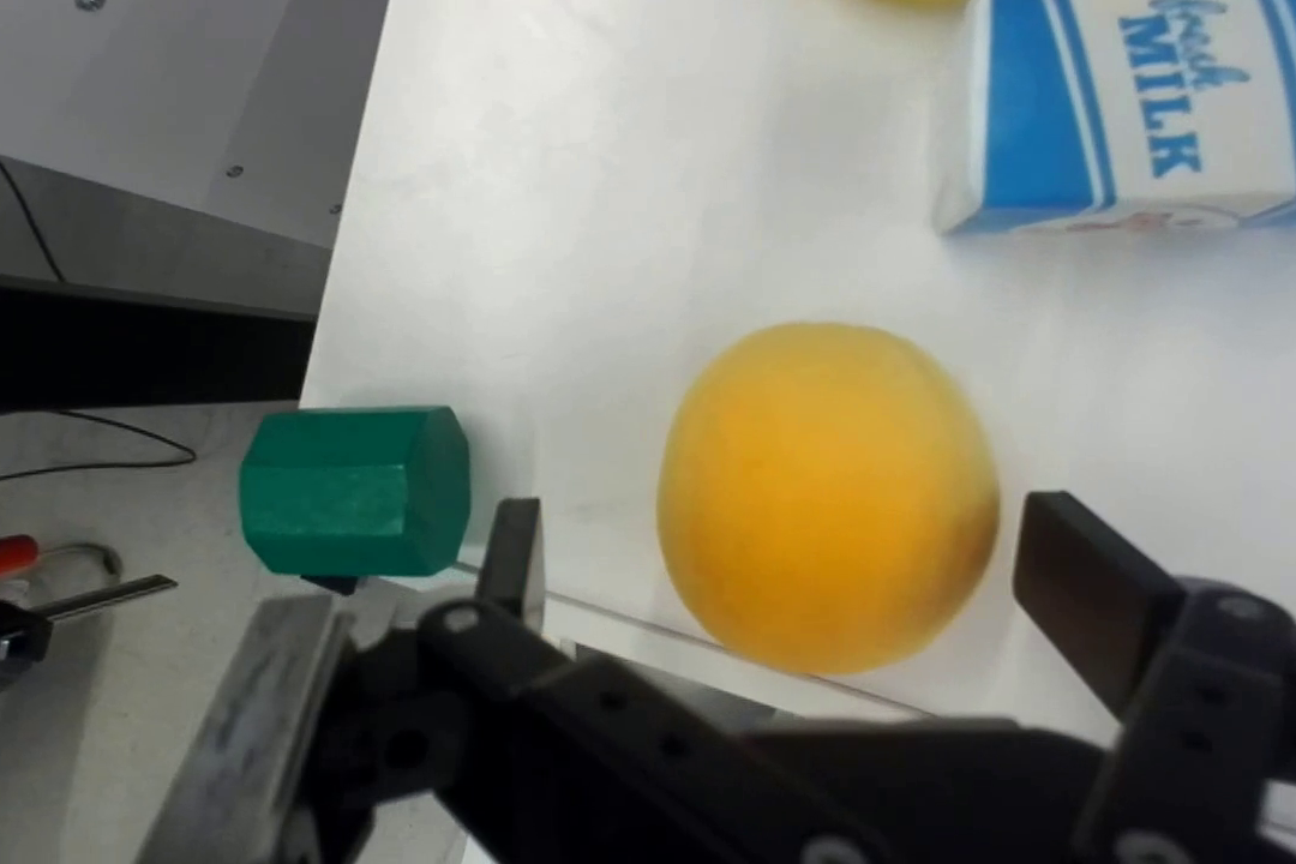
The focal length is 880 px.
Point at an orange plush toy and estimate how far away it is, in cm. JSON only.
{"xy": [827, 492], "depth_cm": 15.9}
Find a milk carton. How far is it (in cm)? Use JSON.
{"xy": [1181, 109], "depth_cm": 14.7}
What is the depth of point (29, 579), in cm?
114.1
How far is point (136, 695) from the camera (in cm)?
119.8
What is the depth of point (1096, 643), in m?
0.14
